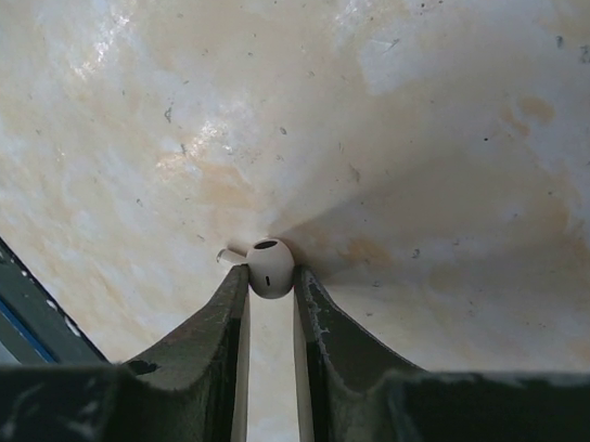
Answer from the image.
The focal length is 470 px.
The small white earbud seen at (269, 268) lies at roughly 14.4 cm from the camera.
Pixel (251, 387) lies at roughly 20.9 cm from the camera.
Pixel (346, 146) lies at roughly 11.8 cm from the camera.
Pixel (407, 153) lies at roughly 11.1 cm from the camera.
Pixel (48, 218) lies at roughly 21.8 cm from the camera.
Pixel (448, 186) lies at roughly 11.0 cm from the camera.
